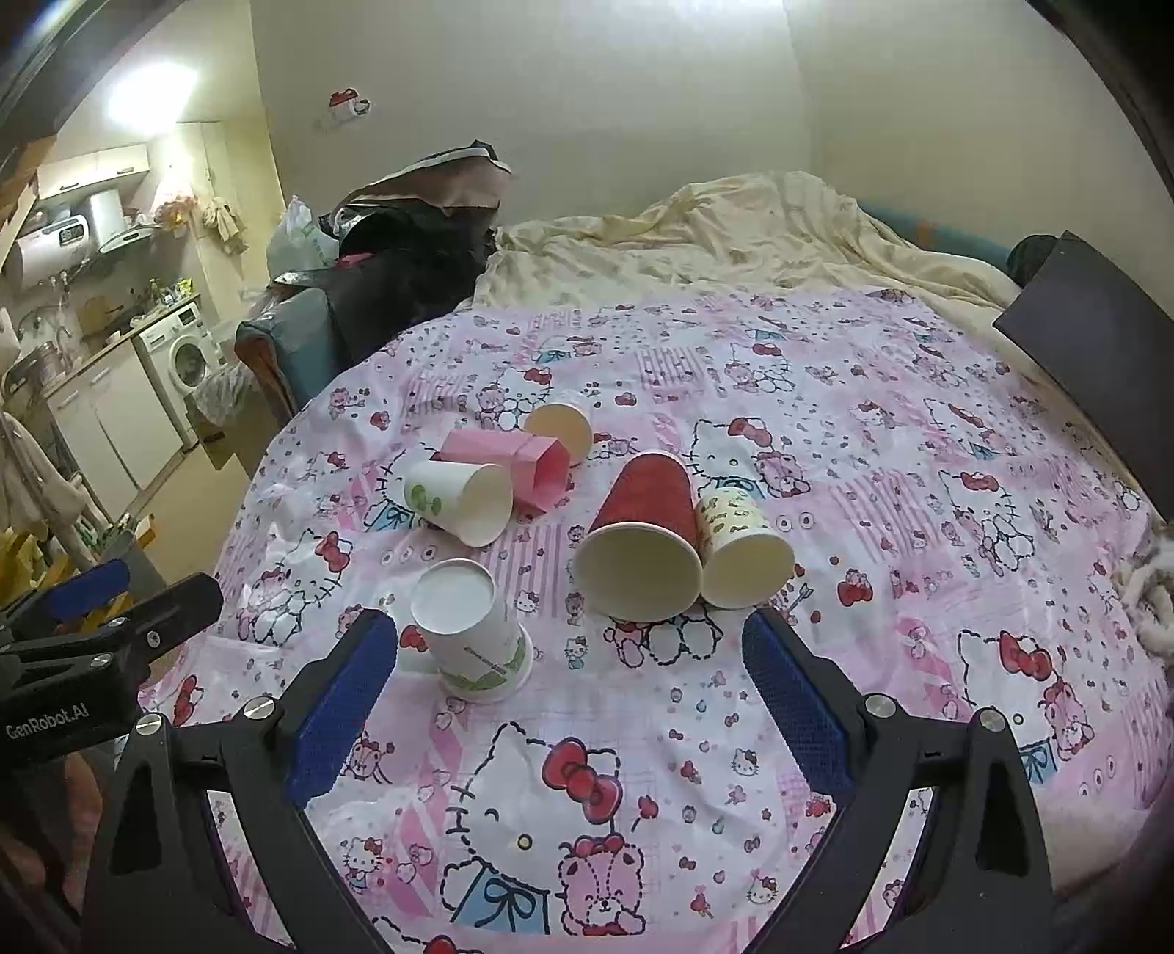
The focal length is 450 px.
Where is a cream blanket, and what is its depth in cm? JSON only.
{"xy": [734, 228], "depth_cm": 114.9}
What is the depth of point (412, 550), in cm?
38.7
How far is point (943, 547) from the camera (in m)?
0.276
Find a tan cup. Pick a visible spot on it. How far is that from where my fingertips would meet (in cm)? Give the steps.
Where the fingertips would meet: at (571, 613), depth: about 12.9 cm
Tan cup: at (562, 434), depth: about 43.8 cm
Ahead = object depth - fingertip depth = 43.8 - 12.9 = 30.9 cm
Right of the fingertips: about -0.7 cm
Down from the fingertips: about -8.9 cm
Total distance = sqrt(ahead^2 + right^2 + down^2) = sqrt(30.9^2 + (-0.7)^2 + (-8.9)^2) = 32.2 cm
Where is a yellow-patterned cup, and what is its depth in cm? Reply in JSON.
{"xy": [742, 551], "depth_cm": 27.7}
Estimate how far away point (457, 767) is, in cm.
23.2
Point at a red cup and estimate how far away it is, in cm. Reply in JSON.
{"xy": [646, 544], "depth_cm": 27.3}
